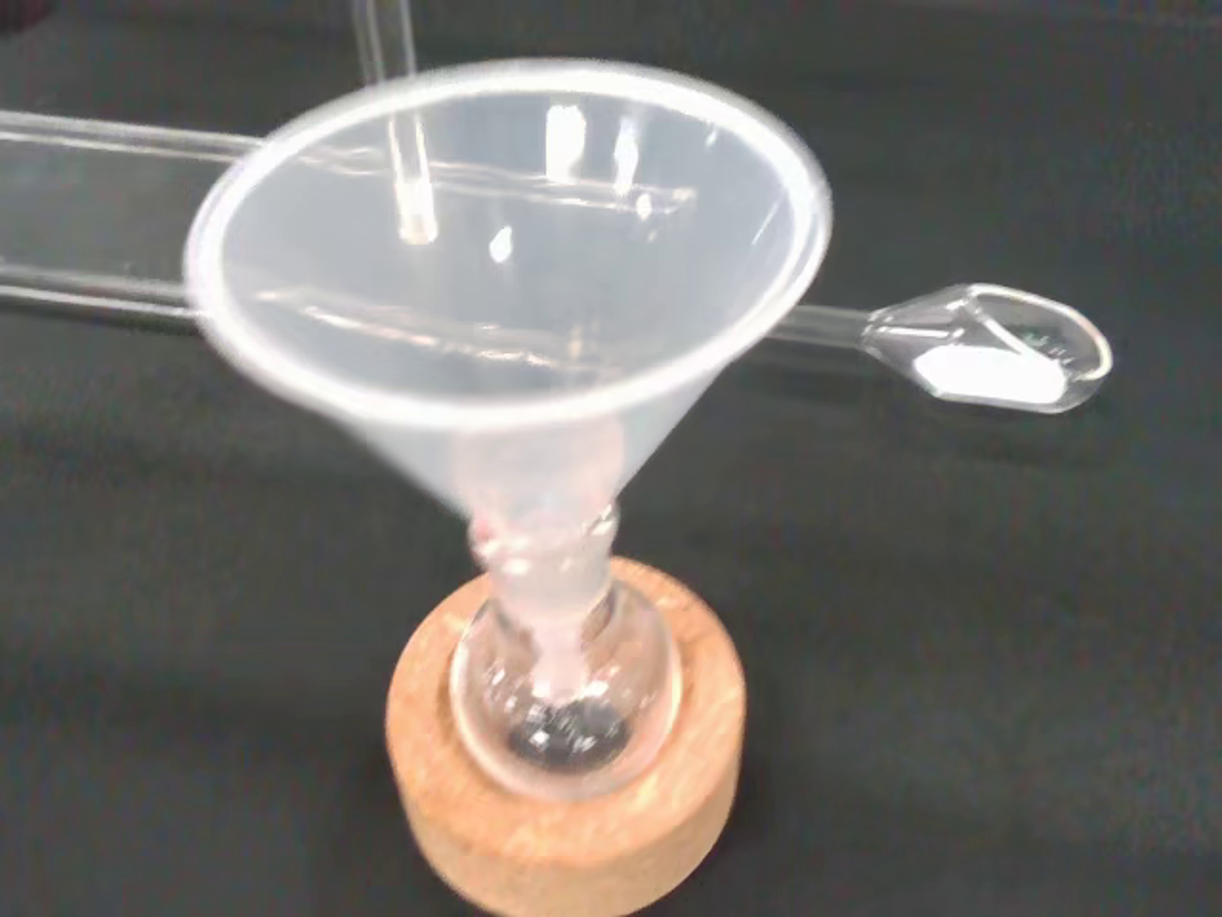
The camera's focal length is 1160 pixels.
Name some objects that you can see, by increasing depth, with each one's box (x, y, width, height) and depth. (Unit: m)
- glass spoon: [771, 285, 342, 130]; 0.358 m
- clear glass tube: [0, 111, 260, 216]; 0.434 m

